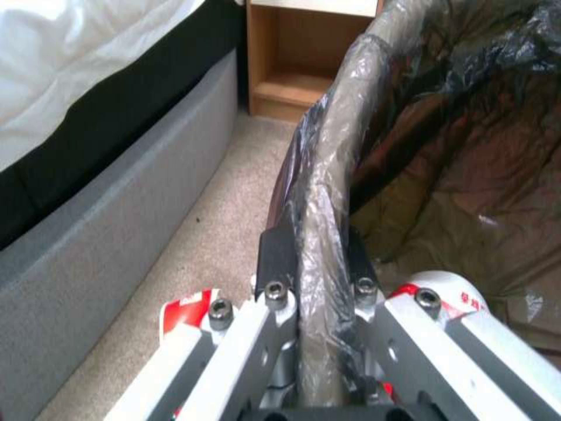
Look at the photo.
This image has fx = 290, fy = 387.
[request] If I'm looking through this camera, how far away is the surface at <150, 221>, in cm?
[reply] That's 49.8 cm.
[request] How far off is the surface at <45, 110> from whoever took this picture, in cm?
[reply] 29.0 cm from the camera.
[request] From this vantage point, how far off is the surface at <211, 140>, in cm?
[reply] About 67.5 cm.
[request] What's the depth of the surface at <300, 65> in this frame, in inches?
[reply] 45.6 in from the camera.
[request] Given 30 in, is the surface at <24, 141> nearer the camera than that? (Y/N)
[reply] Y.
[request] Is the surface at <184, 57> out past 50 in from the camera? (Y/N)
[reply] N.
